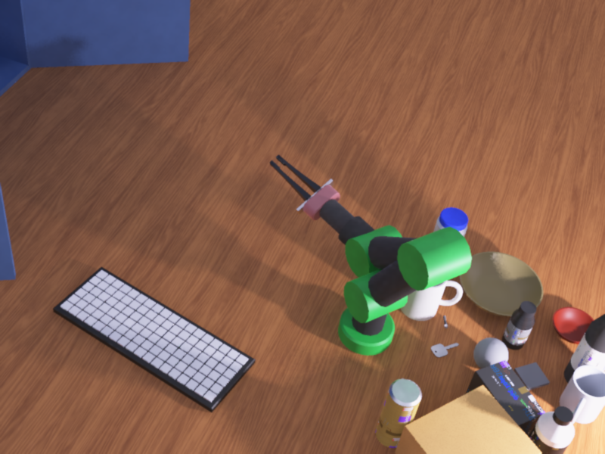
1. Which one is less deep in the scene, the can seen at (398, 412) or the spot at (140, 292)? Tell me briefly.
Looks like the can seen at (398, 412).
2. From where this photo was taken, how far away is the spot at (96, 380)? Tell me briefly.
1.52 metres or so.
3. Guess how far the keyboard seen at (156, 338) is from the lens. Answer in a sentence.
The keyboard seen at (156, 338) sits about 1.58 metres away.
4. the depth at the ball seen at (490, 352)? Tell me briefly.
1.60 metres from the camera.
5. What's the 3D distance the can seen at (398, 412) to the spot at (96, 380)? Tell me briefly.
Around 0.52 metres.
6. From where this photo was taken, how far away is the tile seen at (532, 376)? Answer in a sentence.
It's 1.63 metres away.
